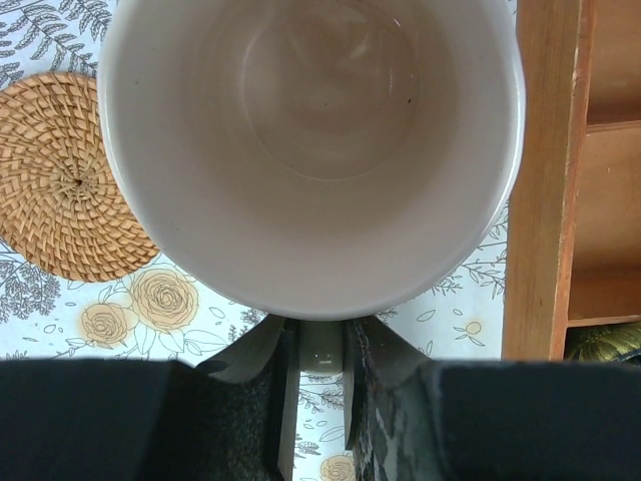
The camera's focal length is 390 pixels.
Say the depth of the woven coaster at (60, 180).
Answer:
7.9 in
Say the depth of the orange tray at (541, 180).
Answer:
6.9 in
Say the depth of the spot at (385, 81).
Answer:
5.7 in
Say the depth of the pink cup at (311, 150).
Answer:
6.0 in
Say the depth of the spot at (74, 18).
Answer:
7.2 in
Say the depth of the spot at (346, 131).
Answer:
6.0 in
